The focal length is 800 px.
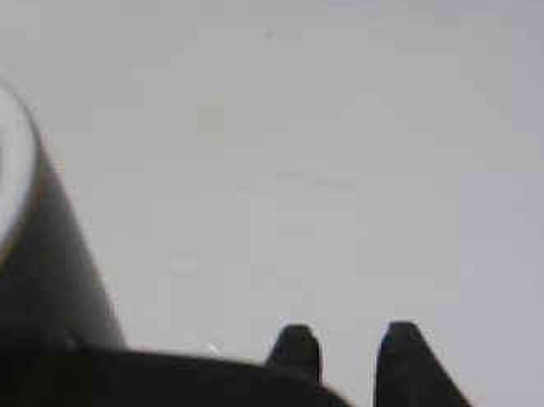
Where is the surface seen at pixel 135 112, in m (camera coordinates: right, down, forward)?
(-0.042, -0.028, 0.256)

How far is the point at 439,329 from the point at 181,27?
15.9cm

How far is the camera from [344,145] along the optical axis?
241mm

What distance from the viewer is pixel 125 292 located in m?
0.199

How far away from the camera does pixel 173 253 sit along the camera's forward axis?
20.9 centimetres

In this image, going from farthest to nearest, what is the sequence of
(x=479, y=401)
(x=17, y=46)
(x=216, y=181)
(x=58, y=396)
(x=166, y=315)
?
(x=17, y=46)
(x=216, y=181)
(x=166, y=315)
(x=479, y=401)
(x=58, y=396)

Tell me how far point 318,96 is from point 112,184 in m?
0.072

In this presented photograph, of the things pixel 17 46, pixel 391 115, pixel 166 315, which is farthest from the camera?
pixel 17 46

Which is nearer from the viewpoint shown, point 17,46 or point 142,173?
point 142,173

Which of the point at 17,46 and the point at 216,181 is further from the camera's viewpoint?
the point at 17,46

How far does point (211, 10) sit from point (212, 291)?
0.459ft

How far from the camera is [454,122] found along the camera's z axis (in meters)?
0.248

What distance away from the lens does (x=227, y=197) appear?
225 millimetres

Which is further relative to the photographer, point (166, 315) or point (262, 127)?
point (262, 127)

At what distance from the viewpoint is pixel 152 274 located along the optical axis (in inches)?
8.03

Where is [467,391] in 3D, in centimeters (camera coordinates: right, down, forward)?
(4.3, 4.2, 17.4)

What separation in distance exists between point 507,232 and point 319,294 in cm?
5.5

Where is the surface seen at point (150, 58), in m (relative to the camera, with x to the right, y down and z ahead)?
(-0.040, -0.049, 0.279)

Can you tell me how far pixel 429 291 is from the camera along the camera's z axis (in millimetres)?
196

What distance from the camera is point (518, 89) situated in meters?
0.260

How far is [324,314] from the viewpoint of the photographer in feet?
0.631

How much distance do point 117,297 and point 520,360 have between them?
96mm

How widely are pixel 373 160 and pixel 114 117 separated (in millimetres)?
81
